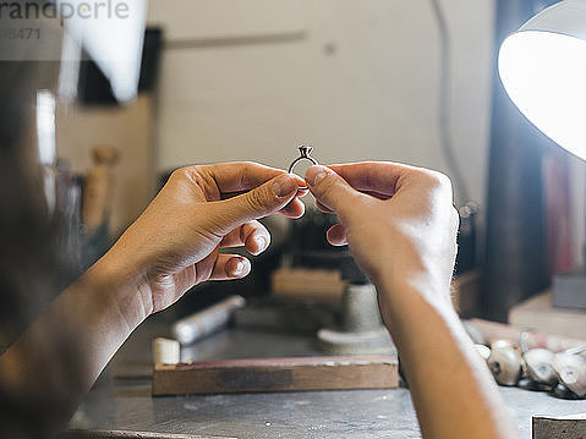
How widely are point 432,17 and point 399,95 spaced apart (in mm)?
181

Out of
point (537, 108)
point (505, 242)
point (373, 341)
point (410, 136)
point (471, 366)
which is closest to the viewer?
point (471, 366)

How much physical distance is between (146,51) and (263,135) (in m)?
0.35

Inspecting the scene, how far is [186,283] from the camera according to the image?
2.66 feet

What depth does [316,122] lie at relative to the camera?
1643 millimetres

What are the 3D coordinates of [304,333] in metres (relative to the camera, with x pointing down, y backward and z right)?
(0.19, -1.17, 0.02)

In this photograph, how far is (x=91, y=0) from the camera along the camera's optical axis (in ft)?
4.84

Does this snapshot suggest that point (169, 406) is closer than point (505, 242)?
Yes

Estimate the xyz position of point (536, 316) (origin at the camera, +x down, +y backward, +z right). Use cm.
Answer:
(15, -109, 38)

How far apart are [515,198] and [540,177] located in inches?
3.9

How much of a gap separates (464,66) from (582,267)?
1.73ft

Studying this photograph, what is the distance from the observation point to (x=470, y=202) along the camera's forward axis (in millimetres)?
1493

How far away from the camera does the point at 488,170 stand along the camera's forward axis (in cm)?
129

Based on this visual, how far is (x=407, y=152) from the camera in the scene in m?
1.55

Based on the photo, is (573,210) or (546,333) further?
(573,210)

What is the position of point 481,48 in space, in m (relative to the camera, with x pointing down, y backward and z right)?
(-0.36, -1.48, 0.40)

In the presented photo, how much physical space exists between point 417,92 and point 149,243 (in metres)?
0.97

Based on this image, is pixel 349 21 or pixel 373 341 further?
pixel 349 21

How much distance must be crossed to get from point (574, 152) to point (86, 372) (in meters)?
0.57

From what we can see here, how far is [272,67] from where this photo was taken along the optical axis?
1.68 metres

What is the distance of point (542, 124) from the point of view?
0.79m

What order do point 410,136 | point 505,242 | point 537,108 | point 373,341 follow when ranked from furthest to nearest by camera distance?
point 410,136
point 505,242
point 373,341
point 537,108

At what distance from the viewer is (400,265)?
553 mm
